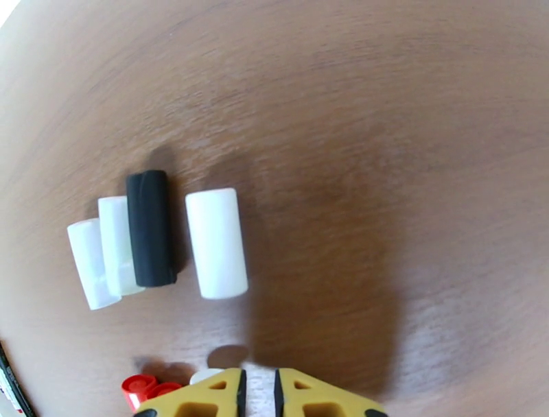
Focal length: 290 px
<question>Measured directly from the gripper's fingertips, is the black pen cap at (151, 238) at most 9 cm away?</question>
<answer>yes</answer>
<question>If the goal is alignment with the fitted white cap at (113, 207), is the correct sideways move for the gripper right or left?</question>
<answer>left</answer>
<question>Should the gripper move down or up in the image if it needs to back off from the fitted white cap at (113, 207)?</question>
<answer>down</answer>
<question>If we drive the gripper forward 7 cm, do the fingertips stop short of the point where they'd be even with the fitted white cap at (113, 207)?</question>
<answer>no</answer>
